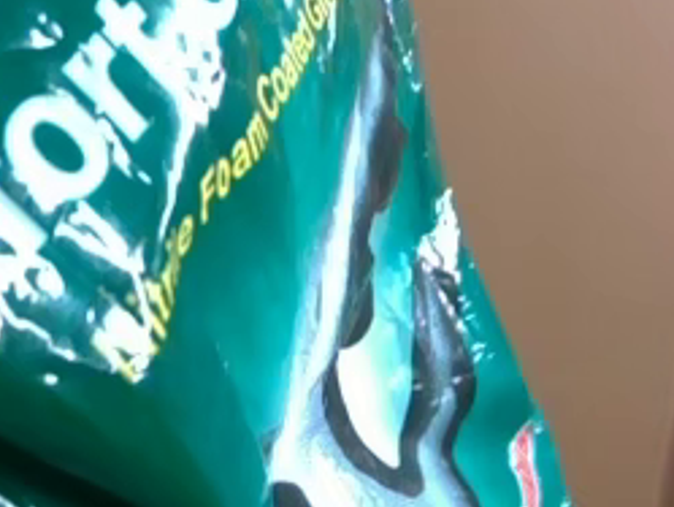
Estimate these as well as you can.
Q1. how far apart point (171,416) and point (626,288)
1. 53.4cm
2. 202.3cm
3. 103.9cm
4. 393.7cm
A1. 1

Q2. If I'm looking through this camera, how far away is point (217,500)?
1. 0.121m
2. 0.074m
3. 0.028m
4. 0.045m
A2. 2

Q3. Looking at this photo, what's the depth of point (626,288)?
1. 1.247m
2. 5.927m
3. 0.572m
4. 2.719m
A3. 3

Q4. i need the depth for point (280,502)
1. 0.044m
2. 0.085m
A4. 2

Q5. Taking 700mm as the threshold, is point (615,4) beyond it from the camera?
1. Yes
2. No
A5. 2

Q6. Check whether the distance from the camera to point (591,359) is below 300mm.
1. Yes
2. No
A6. 2

